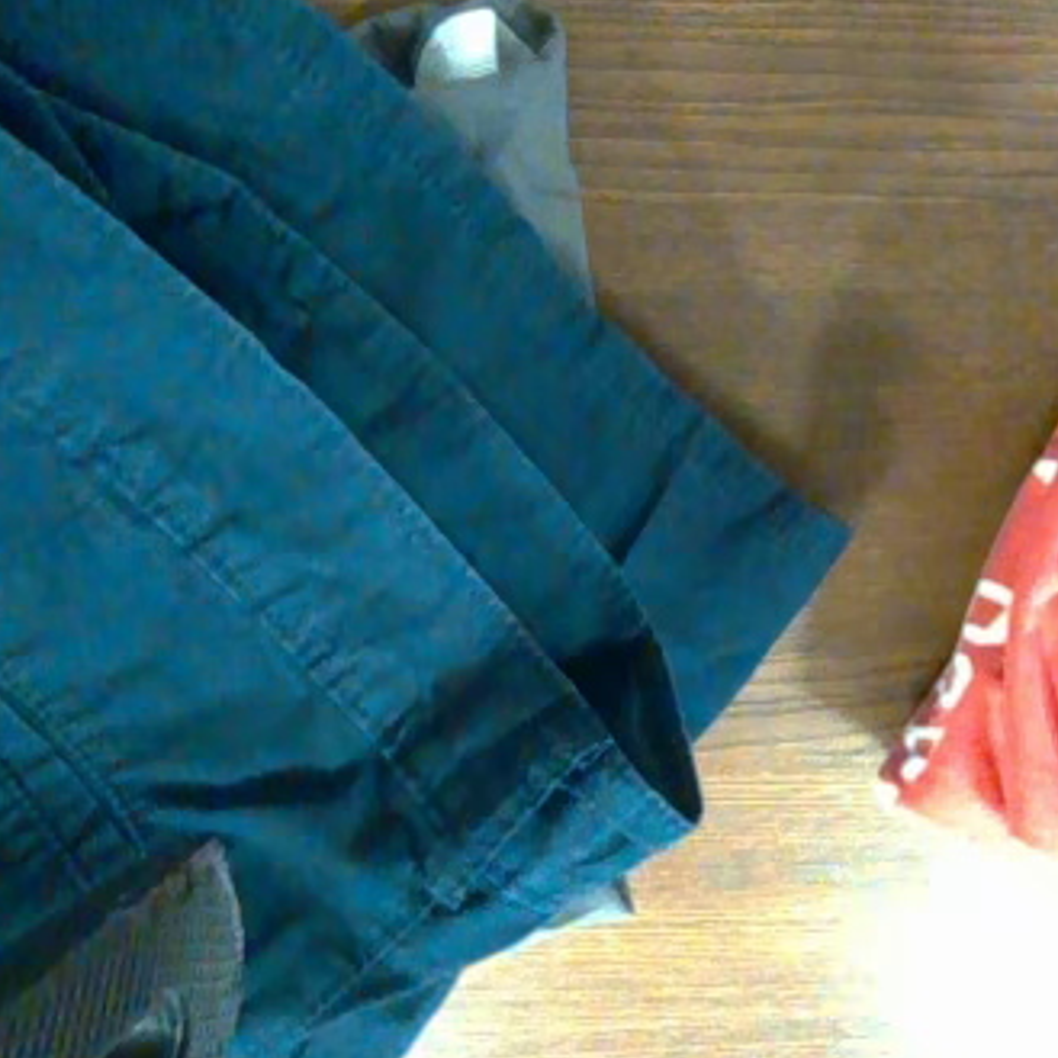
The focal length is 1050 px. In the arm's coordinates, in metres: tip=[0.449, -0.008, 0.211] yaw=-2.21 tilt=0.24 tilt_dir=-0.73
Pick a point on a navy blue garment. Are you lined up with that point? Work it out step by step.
Navy blue garment: pixel (197, 525)
Where the gripper would land: (655, 498)
Offset right in the image ≈ -0.090 m
Offset up in the image ≈ 0.008 m (as if seen from straight overhead; perspective puts the point's pixel below the landing spot)
Image right, in the arm's axes = (cos(yaw), sin(yaw)) = (cos(-2.21), sin(-2.21)) = (-0.597, -0.803)
Image up, in the arm's axes = (-sin(yaw), cos(yaw)) = (0.803, -0.597)
Move = offset right × image right + offset up × image up = -0.090 × (-0.597, -0.803) + 0.008 × (0.803, -0.597) = (0.060, 0.067) m
New position = tip + move = (0.449, -0.008) + (0.060, 0.067) = (0.509, 0.059) m
Distance to move = √(0.060² + 0.067²) = 0.090 m
Lined up (within 0.02 m)? 0.090 ≥ 0.02, so no
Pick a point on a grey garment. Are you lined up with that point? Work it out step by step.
Grey garment: pixel (474, 65)
Where the gripper would land: (655, 498)
Offset right in the image ≈ -0.045 m
Offset up in the image ≈ 0.107 m
Image right, in the arm's axes = (cos(yaw), sin(yaw)) = (cos(-2.21), sin(-2.21)) = (-0.597, -0.803)
Image up, in the arm's axes = (-sin(yaw), cos(yaw)) = (0.803, -0.597)
Move = offset right × image right + offset up × image up = -0.045 × (-0.597, -0.803) + 0.107 × (0.803, -0.597) = (0.113, -0.028) m
New position = tip + move = (0.449, -0.008) + (0.113, -0.028) = (0.562, -0.036) m
Distance to move = √(0.113² + (-0.028)²) = 0.116 m
Lined up (within 0.02 m)? 0.116 ≥ 0.02, so no
